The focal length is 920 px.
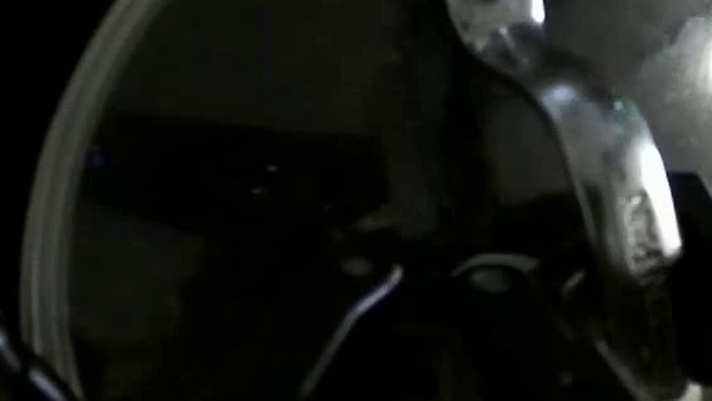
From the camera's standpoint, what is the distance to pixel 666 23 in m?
0.181

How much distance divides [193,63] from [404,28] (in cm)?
3.8

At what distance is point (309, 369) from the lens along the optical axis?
0.351ft

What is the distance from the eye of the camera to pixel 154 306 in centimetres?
16.6

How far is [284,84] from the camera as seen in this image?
0.165 metres

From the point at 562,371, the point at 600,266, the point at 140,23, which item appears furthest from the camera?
the point at 140,23

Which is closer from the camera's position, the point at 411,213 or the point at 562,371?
the point at 562,371

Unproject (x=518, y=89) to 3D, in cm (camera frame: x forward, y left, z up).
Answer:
(15.6, -2.8, 1.9)

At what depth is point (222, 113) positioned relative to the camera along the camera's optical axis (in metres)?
0.164

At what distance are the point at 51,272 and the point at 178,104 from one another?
0.034 m

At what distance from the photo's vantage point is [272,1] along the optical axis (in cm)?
16.3

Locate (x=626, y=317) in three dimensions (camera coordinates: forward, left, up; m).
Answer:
(0.119, -0.036, -0.016)

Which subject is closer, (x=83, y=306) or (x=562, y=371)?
(x=562, y=371)

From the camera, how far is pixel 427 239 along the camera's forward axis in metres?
0.172

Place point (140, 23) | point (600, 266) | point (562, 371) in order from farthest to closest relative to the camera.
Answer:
point (140, 23) > point (600, 266) > point (562, 371)

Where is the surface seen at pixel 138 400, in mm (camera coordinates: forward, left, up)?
(167, 37, -34)

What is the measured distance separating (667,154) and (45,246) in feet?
0.388

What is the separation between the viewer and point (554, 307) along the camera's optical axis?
118 mm

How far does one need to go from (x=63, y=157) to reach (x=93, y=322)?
0.029m

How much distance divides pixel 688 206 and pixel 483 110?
4.3 cm

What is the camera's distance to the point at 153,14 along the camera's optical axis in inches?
6.30
